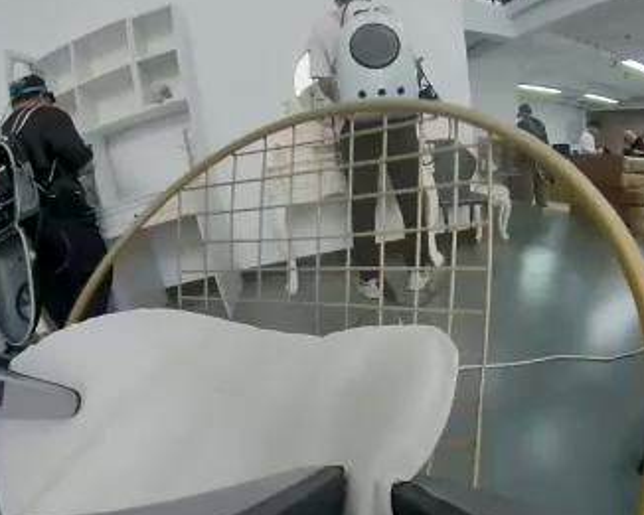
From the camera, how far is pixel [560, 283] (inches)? 53.2 in
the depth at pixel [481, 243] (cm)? 218.6 cm
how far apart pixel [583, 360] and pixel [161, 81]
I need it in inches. 102.5 in
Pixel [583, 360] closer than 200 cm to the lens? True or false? True
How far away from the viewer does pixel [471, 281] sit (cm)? 157.1 cm
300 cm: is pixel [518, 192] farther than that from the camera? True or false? True
